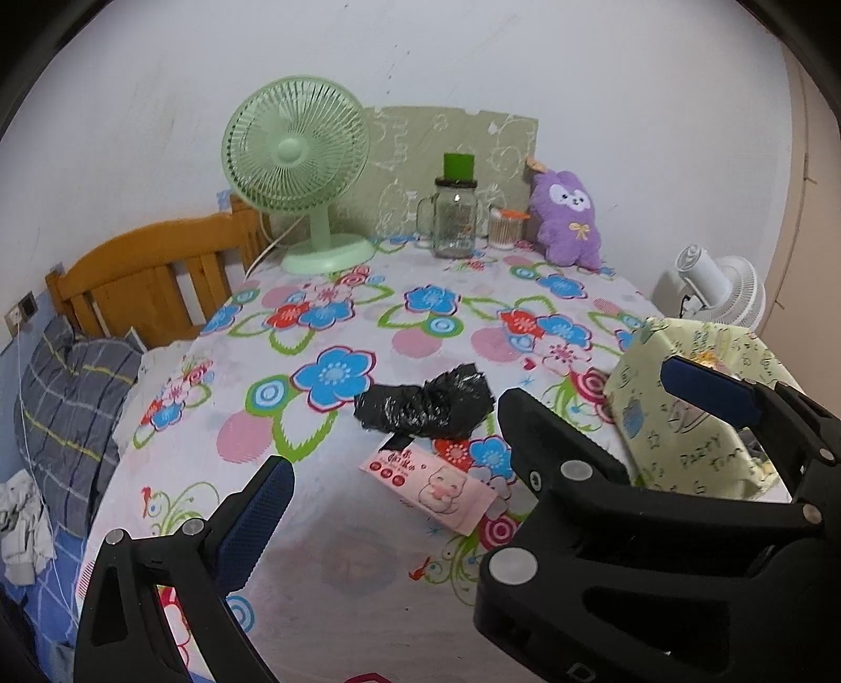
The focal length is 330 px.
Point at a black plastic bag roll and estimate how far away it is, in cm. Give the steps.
Position in the image: (442, 409)
Endpoints: (361, 425), (492, 395)
Apparent size = √((492 - 361)² + (425 - 395)²) = 134 px
True size ≈ 10.4 cm
Depth = focal length × true size / apparent size = 330 × 10.4 / 134 = 25.6 cm
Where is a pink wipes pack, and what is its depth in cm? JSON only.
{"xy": [436, 487], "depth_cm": 20.7}
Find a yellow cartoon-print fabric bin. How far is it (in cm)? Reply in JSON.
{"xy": [684, 449], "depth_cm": 15.6}
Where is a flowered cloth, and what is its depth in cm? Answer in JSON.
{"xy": [357, 589], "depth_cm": 15.9}
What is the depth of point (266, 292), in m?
0.45
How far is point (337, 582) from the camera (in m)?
0.16
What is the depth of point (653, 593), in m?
0.03
